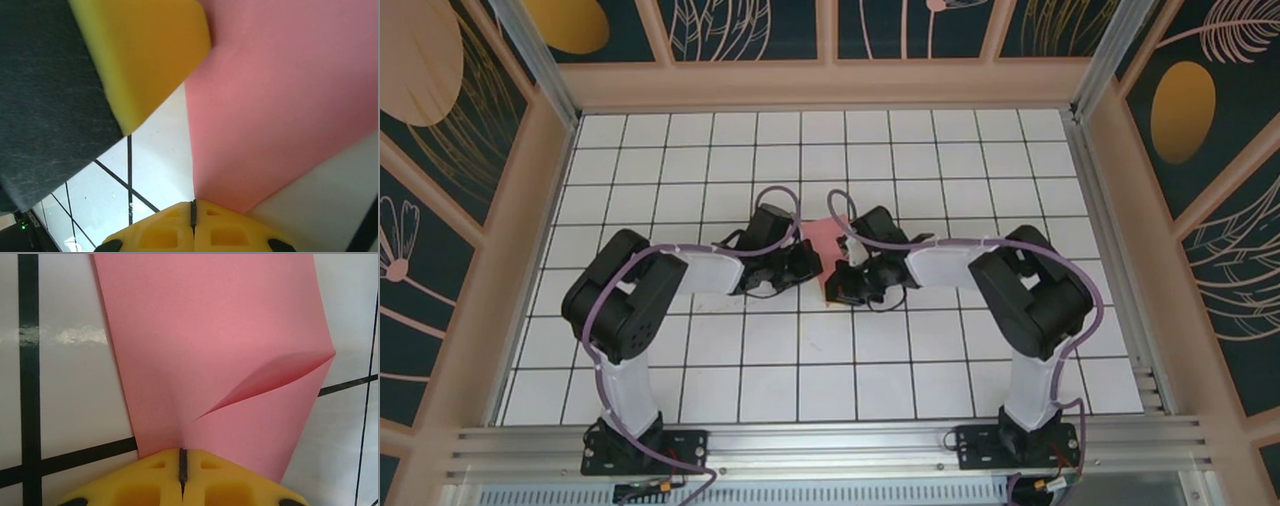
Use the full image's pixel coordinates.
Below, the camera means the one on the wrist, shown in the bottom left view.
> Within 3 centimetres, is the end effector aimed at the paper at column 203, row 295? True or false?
False.
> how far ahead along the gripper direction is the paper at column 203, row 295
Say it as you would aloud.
Two centimetres.
